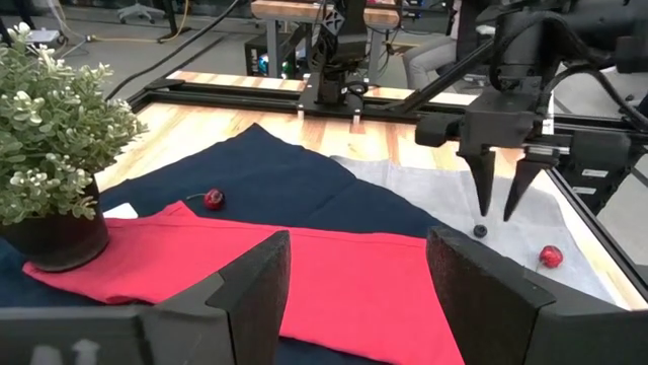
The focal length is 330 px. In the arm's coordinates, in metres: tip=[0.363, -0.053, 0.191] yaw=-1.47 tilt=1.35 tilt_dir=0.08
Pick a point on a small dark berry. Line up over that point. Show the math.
Small dark berry: at (481, 232)
Where the gripper would land: below the picture
Gap right in the picture ≈ 0.197 m
Gap up in the picture ≈ 0.233 m
Picture right, in the arm's axes = (cos(yaw), sin(yaw)) = (cos(-1.47), sin(-1.47)) = (0.101, -0.995)
Picture up, in the arm's axes = (-sin(yaw), cos(yaw)) = (0.995, 0.101)
Move = gap right · picture right + gap up · picture up = 0.197 · (0.101, -0.995) + 0.233 · (0.995, 0.101) = (0.252, -0.172) m
New position = tip + move = (0.363, -0.053) + (0.252, -0.172) = (0.615, -0.225) m
Length of the move = √(0.252² + (-0.172)²) = 0.305 m
Lined up already (within 0.02 m)? 0.305 ≥ 0.02, so no
